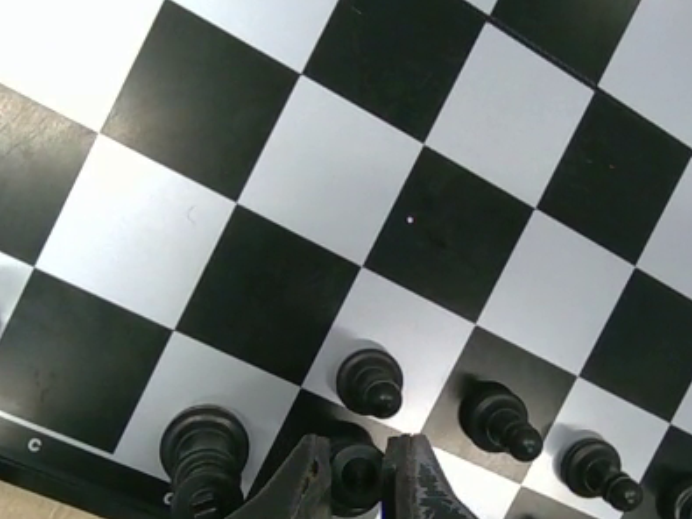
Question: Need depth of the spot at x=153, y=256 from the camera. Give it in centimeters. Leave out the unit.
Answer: 16.8

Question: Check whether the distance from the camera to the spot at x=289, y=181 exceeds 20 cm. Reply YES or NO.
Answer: NO

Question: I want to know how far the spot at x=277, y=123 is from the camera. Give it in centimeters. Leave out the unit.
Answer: 17.0

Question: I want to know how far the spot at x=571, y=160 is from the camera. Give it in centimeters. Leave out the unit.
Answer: 18.2

